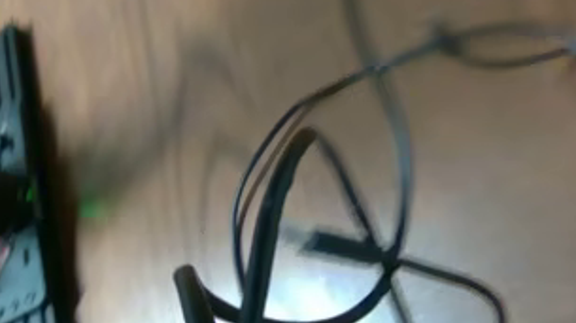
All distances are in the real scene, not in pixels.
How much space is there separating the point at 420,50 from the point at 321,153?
0.302 ft

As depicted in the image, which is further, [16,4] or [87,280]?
[16,4]

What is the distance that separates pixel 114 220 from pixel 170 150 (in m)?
0.07

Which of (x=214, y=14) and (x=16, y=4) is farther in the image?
(x=16, y=4)

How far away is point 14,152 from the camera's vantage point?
52.7cm

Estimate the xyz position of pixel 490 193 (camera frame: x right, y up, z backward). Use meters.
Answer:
(0.115, -0.019, -0.366)

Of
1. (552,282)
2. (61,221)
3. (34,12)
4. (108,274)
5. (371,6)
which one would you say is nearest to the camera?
(552,282)

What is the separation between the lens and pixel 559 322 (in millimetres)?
331

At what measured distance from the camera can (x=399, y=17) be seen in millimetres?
428

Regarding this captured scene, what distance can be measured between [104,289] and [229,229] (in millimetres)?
121

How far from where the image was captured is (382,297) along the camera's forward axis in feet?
1.23

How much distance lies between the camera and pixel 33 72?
59.1 centimetres

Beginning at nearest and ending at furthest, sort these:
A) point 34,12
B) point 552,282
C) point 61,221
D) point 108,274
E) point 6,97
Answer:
point 552,282
point 108,274
point 61,221
point 6,97
point 34,12

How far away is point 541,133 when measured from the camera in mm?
364

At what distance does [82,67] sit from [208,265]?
0.25 metres

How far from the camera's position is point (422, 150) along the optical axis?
1.288 feet

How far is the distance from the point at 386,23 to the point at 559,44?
0.358 ft

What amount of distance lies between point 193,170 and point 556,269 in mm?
255

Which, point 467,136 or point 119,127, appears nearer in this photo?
point 467,136

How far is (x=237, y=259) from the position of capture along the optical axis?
42.6 cm

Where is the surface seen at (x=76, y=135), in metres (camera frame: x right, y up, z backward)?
(-0.191, 0.024, -0.538)

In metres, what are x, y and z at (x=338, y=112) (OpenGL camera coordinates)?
(0.033, 0.033, -0.427)

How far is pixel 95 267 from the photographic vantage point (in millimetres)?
484
